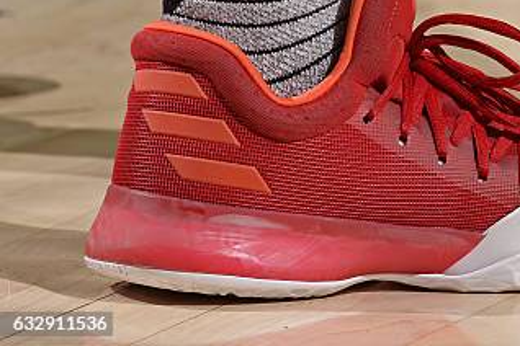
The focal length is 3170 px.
Range to the shoe outsole?
Approx. 1.56 metres.
Tell me how far into the scene the red and white basketball shoe sits, measured from the camera.
Approx. 1.54 metres.
What's the z-distance of the point at (385,51) from the camera?
Approx. 1.54 metres.
